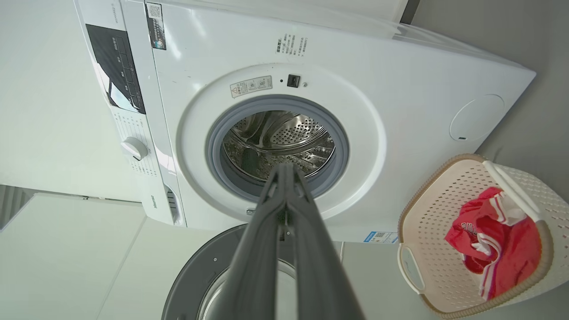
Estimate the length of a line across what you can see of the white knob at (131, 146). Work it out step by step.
True size ≈ 5.3 cm
Edge pixels: (125, 139), (142, 157)
Size in the image = √((142 - 125)² + (157 - 139)²) = 25 px
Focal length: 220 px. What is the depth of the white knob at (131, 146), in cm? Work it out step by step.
Depth = focal length × true size / size in the image = 220 × 5.3 / 25 = 46.6 cm
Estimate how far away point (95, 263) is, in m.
1.160
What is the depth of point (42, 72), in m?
0.883
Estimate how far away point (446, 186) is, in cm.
48.9
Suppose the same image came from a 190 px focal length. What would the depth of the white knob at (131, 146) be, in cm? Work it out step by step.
Depth = focal length × true size / size in the image = 190 × 5.3 / 25 = 40.3 cm
